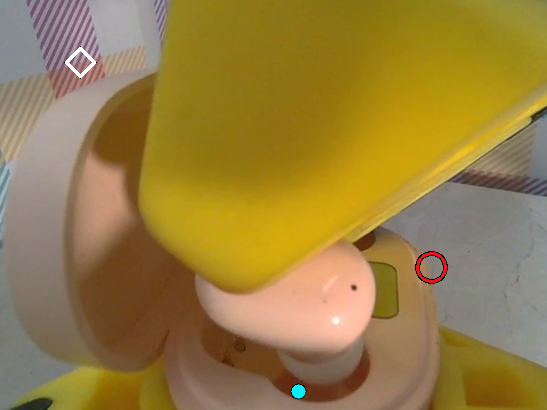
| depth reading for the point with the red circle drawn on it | 0.443 meters |
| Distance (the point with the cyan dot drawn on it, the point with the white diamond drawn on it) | 0.652 meters |
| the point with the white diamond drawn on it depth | 0.612 meters |
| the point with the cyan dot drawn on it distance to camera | 0.056 meters |
